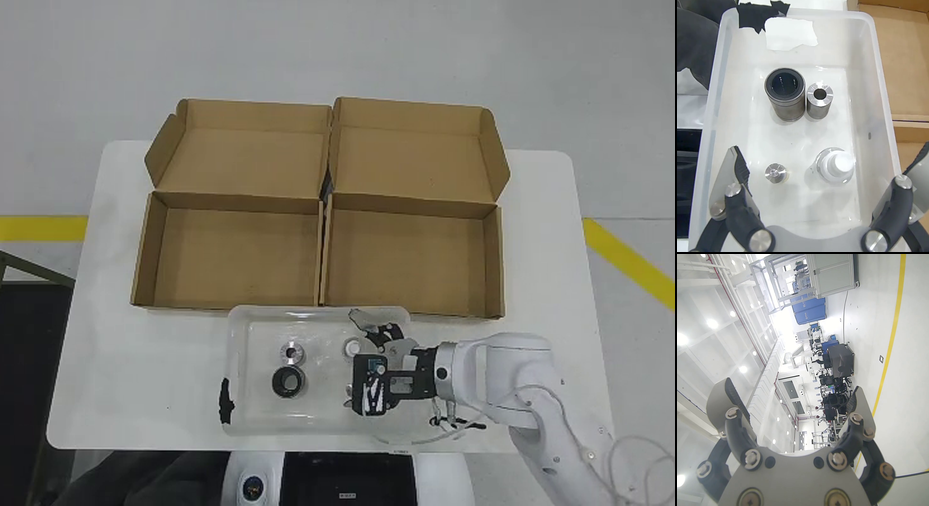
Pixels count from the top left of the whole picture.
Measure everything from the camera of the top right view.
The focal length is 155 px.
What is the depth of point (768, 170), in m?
0.190
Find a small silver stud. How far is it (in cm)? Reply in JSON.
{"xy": [775, 172], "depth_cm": 18.9}
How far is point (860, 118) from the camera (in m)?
0.242
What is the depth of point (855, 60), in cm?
25.7
